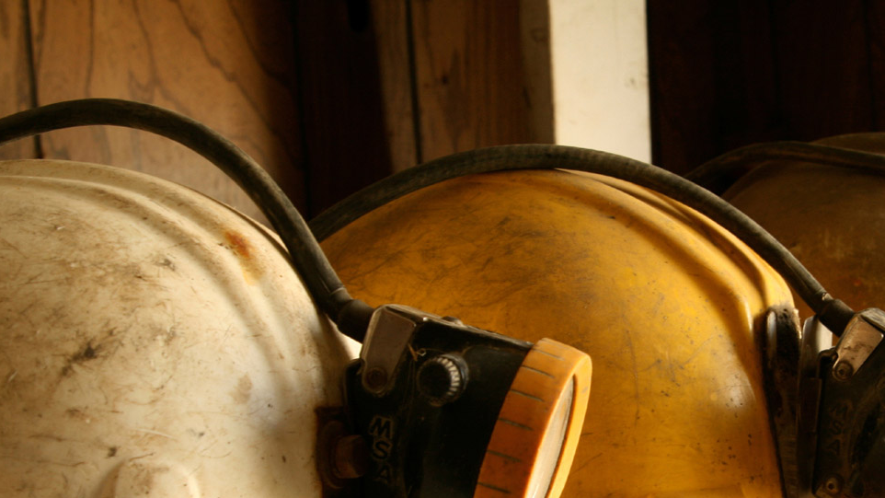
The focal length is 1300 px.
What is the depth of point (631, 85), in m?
0.73
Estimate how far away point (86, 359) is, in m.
0.36
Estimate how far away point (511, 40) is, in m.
0.72
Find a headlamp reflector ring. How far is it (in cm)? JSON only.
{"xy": [527, 458], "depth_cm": 36.8}
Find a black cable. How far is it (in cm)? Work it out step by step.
Location: (591, 165)
Edge pixels: (315, 218), (848, 306)
Size in the image = sqrt((848 - 315)**2 + (306 - 218)**2) = 540 px
Actual size ~ 21.9 cm
Distance from the camera = focal length * actual size / size in the image = 1300 * 21.9 / 540 = 52.7 cm
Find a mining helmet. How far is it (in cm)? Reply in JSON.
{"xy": [649, 380], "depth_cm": 50.4}
